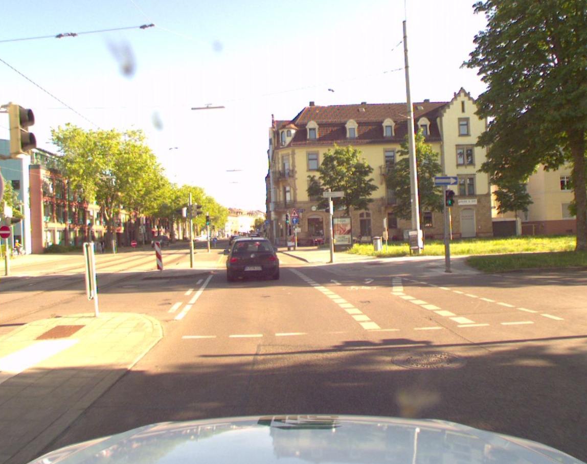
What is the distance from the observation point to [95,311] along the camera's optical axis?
10.0 m

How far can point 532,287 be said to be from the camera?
11.6 m

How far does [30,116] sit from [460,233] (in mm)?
56440

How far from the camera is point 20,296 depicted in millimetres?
13801

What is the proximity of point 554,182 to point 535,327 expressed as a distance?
5751cm

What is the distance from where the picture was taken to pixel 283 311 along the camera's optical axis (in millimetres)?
9461

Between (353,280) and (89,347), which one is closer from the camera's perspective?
(89,347)

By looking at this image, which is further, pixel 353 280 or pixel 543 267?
pixel 543 267

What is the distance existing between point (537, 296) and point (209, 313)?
21.9ft

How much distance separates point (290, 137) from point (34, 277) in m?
39.8

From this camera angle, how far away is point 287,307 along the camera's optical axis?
10106 millimetres

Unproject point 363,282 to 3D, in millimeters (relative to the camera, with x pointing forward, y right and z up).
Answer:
(14551, 2038, -1437)

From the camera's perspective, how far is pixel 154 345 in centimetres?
682

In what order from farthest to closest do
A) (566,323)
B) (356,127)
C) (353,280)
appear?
(356,127) > (353,280) > (566,323)

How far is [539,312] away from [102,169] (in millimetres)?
59868

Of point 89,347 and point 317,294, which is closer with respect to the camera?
point 89,347

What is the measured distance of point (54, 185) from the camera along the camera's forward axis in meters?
63.6

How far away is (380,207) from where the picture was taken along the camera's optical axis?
188 ft

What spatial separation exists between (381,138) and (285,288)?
4703 centimetres

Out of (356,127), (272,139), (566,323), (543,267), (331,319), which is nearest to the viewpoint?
(566,323)

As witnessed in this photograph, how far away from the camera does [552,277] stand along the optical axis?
13.9 metres

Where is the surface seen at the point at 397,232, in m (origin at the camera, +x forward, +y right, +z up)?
(57.32, 11.91, -0.06)

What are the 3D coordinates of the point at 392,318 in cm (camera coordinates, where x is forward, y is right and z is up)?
(833, 165, -143)
